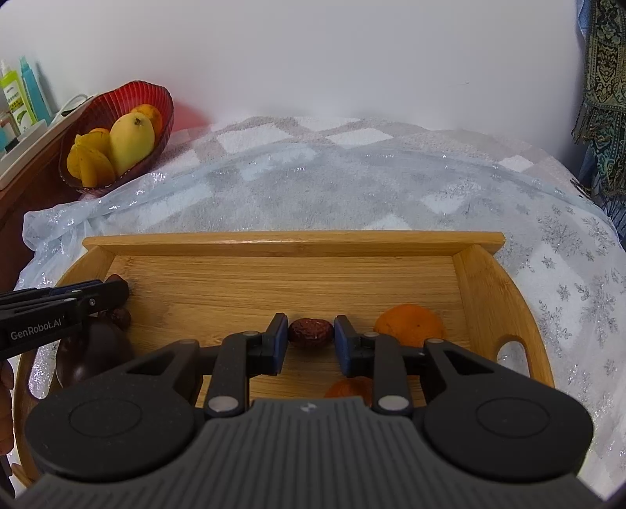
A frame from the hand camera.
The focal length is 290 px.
<question>closer to camera: the bamboo tray located at x=294, y=239 or the orange located at x=409, y=325?</question>
<answer>the orange</answer>
<question>Find the depth of the dark purple fruit located at x=94, y=352. Roughly is fine.</question>
<answer>13 cm</answer>
<question>Tell me the distance from the viewpoint to the point at x=537, y=182. Roughly is fine.</question>
<answer>28 cm</answer>
<question>How far is the point at x=368, y=313 from me, looking through this camera? Roughly is fine.</question>
<answer>18 cm</answer>
<question>depth from camera for the point at x=193, y=93
Roughly is fine.</question>
<answer>45 cm</answer>
<question>Which one is farther, camera-wise: the point at x=326, y=373 or the point at x=180, y=245?</question>
<answer>the point at x=180, y=245</answer>
<question>distance camera the point at x=281, y=263
Roughly is fine.</question>
<answer>21 cm</answer>
